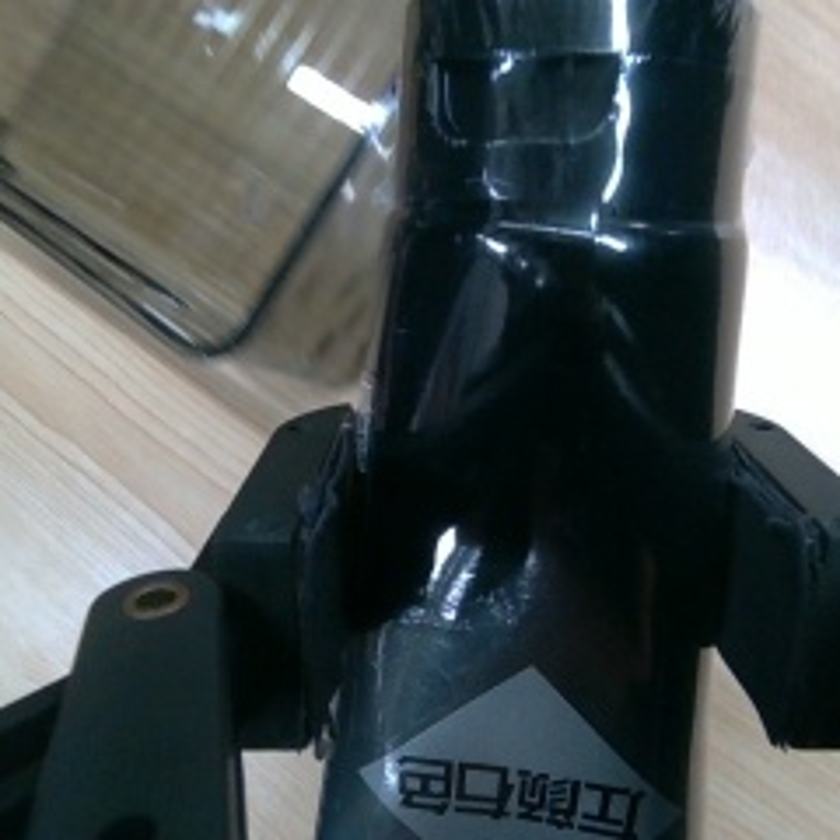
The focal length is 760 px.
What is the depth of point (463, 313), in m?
0.077
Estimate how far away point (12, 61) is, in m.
0.245
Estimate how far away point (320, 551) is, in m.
0.075
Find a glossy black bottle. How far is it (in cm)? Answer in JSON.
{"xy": [533, 575], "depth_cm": 7.8}
